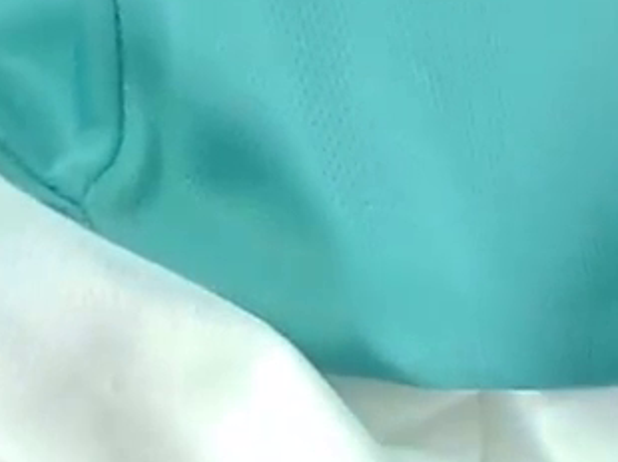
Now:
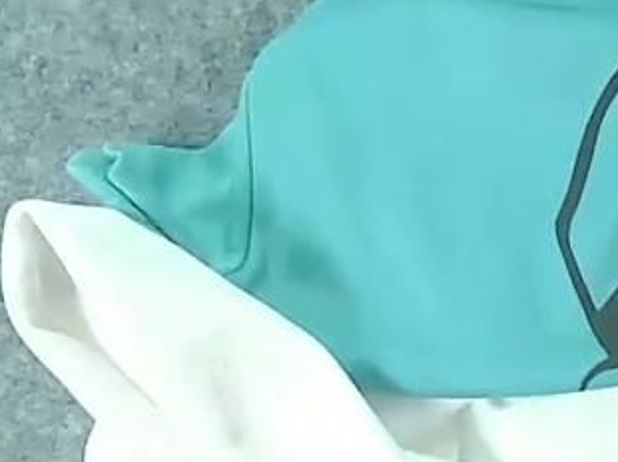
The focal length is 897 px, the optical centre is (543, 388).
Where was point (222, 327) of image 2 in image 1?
[100, 320]
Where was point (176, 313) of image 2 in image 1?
[9, 306]
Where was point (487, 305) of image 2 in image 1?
[548, 248]
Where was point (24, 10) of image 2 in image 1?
out of view
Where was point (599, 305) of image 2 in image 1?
out of view
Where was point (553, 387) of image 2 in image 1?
out of view
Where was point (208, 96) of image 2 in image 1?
out of view
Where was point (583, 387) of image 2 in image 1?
out of view
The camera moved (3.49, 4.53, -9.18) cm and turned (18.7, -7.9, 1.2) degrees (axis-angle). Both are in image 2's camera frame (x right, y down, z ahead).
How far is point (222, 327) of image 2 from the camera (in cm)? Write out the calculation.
Same point in image 1: (100, 320)
Lens distortion: small
Without the rotation = (100, 320) rotated by (-18.7, 7.9, -1.2) degrees = (237, 622)
Parallax in y = 622 − 327 = 295 px
Pixels from centre = 622 − 388 = 234 px
Depth = (focal length × move down − pixels from centre × move ahead) / parallax = (897 × 4.53 − 234 × (-9.18)) / 295 = (4063.41 − (-2148.12)) / 295 = 6211.53 / 295 = 21.1 cm
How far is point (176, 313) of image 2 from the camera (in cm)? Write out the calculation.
Same point in image 1: (9, 306)
Lens distortion: small
Without the rotation = (9, 306) rotated by (-18.7, 7.9, -1.2) degrees = (156, 608)
Parallax in y = 608 − 313 = 295 px
Pixels from centre = 608 − 388 = 220 px
Depth = (focal length × move down − pixels from centre × move ahead) / parallax = (897 × 4.53 − 220 × (-9.18)) / 295 = (4063.41 − (-2019.6)) / 295 = 6083.01 / 295 = 20.6 cm
